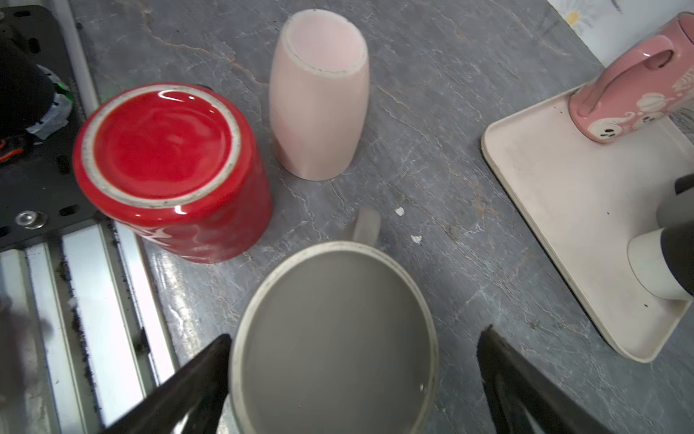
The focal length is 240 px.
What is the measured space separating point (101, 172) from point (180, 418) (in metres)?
0.111

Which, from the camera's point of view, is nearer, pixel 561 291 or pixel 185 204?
pixel 185 204

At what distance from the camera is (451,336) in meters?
0.213

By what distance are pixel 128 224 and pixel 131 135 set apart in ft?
0.142

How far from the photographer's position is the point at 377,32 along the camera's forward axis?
32.3cm

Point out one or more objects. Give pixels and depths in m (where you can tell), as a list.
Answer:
- pale pink mug (319,98): 0.153 m
- red mug (169,165): 0.124 m
- grey mug (334,338)

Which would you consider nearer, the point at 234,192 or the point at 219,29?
the point at 234,192

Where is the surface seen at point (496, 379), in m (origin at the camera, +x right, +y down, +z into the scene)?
(0.049, 0.057, 0.087)

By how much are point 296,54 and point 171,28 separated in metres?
0.207

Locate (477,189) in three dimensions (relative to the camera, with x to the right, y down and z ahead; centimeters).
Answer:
(13.5, -2.0, 27.3)

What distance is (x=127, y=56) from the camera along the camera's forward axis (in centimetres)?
22.9

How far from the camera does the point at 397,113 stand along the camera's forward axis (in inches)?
11.16

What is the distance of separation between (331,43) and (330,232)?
134mm

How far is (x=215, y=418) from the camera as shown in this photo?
0.079 metres

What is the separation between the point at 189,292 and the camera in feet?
0.588

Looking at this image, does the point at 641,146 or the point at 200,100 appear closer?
the point at 200,100

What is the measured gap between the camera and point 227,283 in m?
0.187

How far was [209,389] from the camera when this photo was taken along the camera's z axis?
0.075 metres
